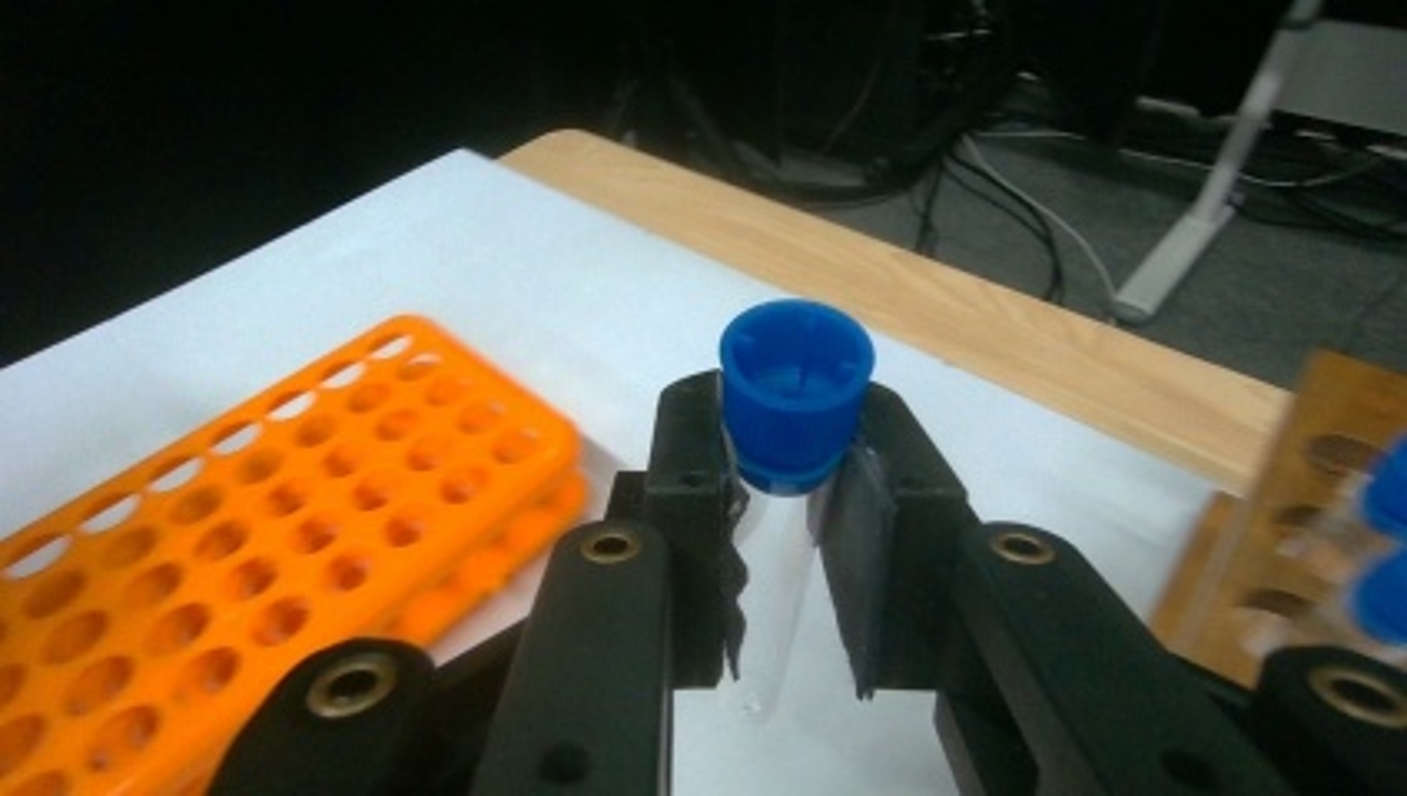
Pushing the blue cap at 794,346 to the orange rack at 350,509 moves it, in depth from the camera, farther
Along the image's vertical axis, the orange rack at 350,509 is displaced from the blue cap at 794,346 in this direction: down.
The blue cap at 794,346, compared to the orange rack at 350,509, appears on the right side in the image.
